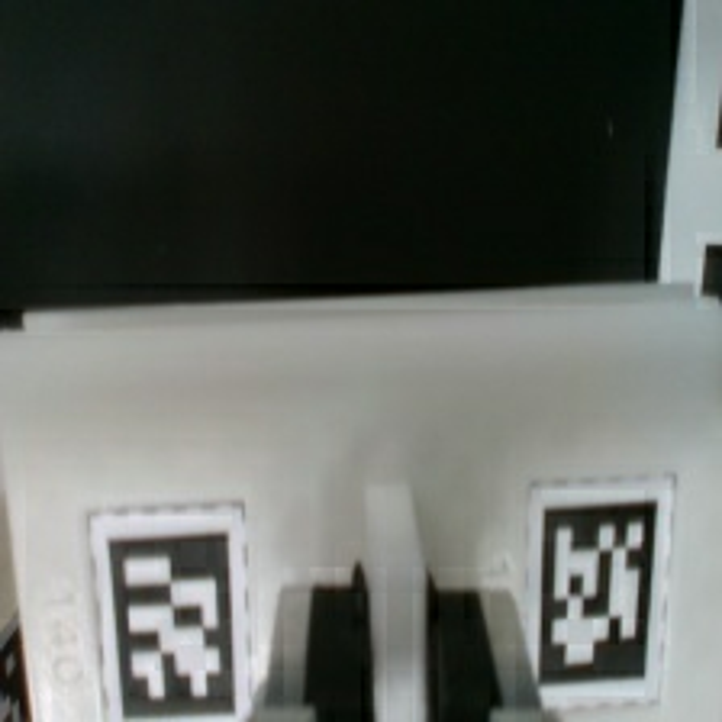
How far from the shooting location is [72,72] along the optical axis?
0.507 feet

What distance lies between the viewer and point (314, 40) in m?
0.151

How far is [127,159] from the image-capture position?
158 mm

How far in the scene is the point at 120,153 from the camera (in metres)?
0.158

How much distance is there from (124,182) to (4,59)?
1.58 inches

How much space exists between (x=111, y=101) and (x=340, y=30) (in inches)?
2.79

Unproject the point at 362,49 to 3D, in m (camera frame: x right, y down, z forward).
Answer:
(-0.001, -0.051, 0.151)

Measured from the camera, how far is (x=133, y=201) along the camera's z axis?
160 mm

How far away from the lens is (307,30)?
151mm

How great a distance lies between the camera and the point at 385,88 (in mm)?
153

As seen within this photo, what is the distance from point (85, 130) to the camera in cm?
15.7

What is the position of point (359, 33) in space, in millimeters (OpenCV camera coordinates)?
(-2, -53, 151)

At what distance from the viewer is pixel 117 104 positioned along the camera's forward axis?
15.6cm

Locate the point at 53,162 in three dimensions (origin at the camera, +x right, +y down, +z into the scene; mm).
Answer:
(-97, -34, 159)
